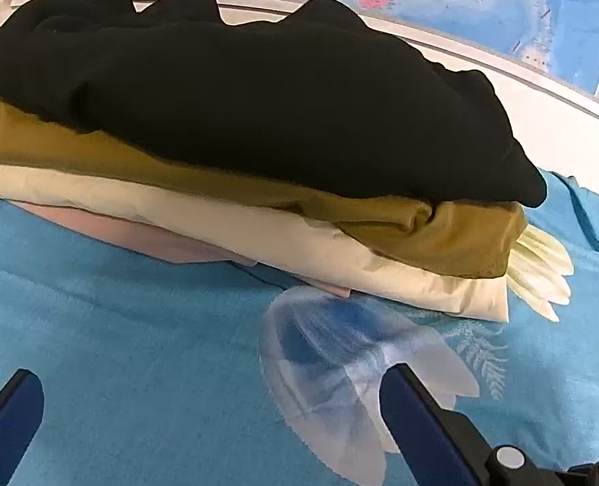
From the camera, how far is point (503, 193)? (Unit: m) about 0.222 m
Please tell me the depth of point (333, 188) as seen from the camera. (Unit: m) about 0.219 m
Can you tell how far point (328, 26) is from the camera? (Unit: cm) about 20.6 cm
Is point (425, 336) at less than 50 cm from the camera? yep
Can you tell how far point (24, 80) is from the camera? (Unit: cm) about 22.2 cm
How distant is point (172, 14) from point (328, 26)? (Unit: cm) about 19.4 cm
